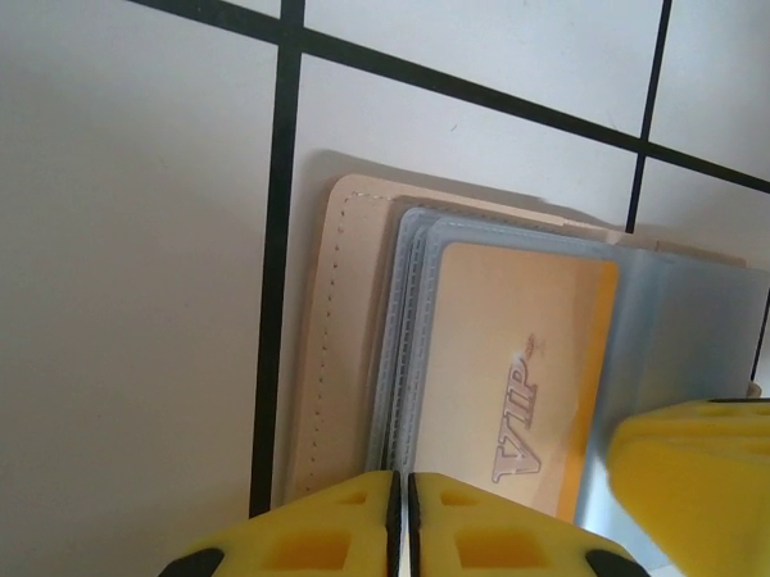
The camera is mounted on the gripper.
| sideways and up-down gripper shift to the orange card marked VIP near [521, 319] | right 2.5 centimetres, up 2.2 centimetres |
